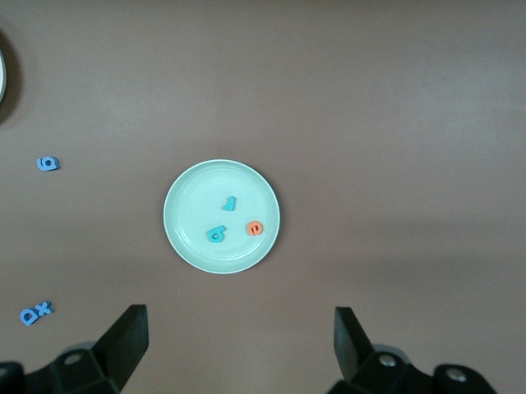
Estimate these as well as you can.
### How about the plate at (222, 208), does it exceed 20 in across?
(a) Yes
(b) No
(b) No

### Camera-to-plate at (222, 208) range?
(a) 40 in
(b) 73 in
(c) 22 in
(c) 22 in

